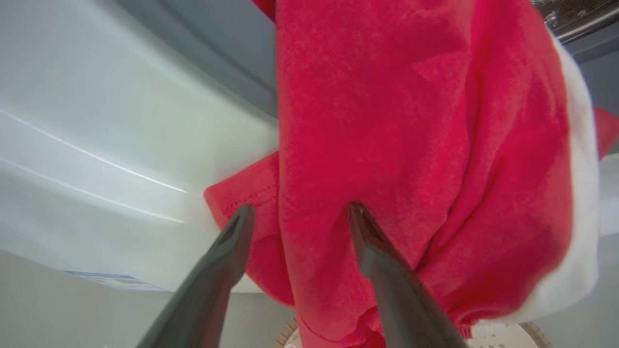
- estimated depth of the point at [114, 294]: 34.1 cm
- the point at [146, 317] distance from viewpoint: 33.1 cm
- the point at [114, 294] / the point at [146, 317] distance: 6.4 cm
